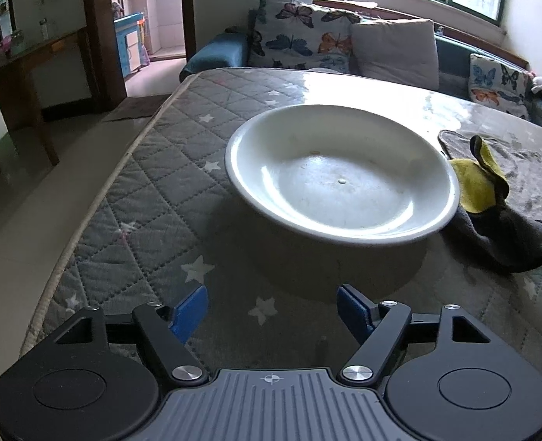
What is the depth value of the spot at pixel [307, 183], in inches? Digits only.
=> 11
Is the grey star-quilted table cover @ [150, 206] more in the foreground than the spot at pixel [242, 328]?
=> No
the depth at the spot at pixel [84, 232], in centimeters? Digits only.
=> 24
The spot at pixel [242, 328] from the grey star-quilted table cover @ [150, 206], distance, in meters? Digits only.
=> 0.15
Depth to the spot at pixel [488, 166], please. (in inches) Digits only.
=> 9
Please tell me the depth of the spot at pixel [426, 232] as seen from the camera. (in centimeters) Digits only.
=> 19
